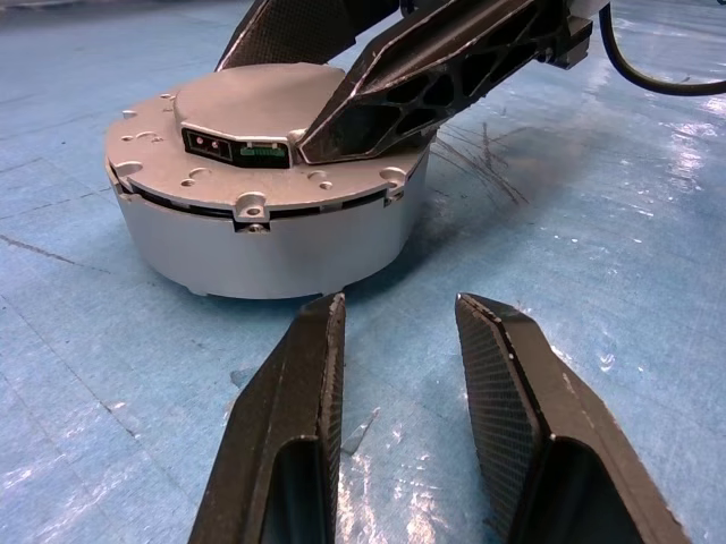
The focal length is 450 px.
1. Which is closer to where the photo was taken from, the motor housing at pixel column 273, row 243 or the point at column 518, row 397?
the point at column 518, row 397
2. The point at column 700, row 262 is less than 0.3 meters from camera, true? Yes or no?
yes
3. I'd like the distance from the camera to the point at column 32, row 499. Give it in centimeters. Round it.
8 centimeters
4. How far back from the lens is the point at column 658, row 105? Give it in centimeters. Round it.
26 centimeters
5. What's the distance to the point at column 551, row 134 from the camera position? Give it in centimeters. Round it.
22 centimeters
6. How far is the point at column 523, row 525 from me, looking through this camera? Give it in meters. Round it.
0.06 meters
